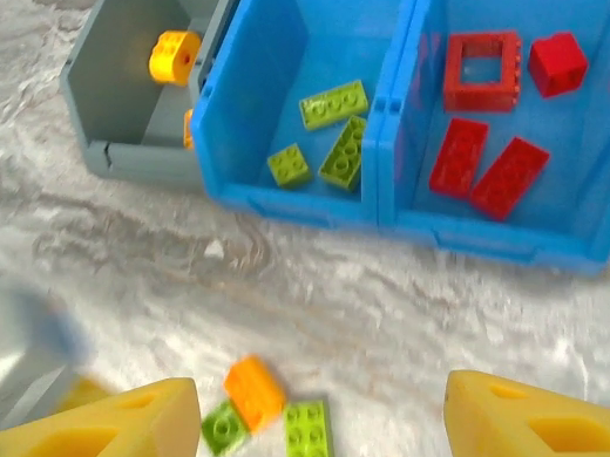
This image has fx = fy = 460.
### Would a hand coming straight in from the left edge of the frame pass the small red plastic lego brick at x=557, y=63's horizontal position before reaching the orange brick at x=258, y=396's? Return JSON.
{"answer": "no"}

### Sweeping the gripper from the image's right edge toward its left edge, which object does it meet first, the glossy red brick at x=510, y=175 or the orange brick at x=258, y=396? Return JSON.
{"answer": "the glossy red brick"}

